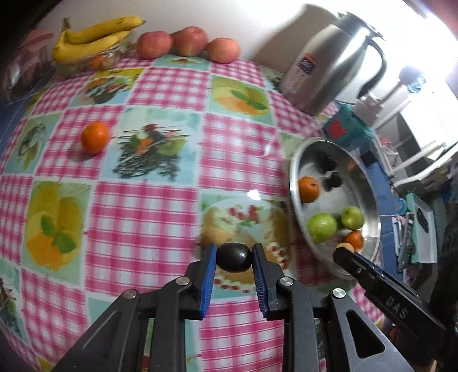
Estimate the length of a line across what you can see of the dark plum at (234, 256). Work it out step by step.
True size ≈ 2.2 cm
Endpoints: (234, 242), (234, 273)
Size in pixels = 273 - 242 = 31 px
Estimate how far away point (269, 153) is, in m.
0.248
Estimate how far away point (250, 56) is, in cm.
33.8
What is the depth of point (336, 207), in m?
0.262
